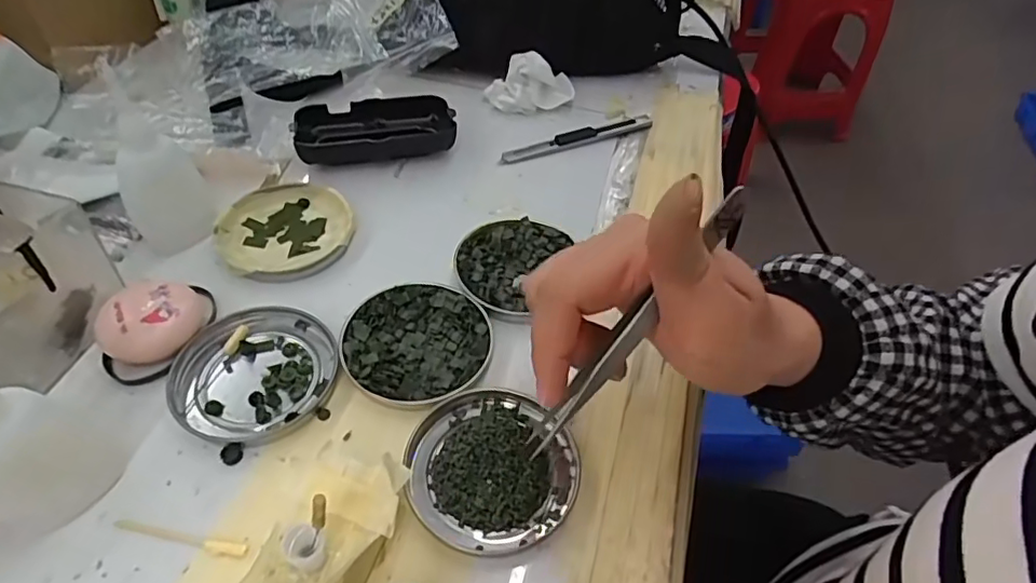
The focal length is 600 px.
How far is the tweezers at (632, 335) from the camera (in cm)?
22.4
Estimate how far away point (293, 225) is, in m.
0.37
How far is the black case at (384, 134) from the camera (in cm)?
43.5
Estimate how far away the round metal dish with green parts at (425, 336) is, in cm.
32.4
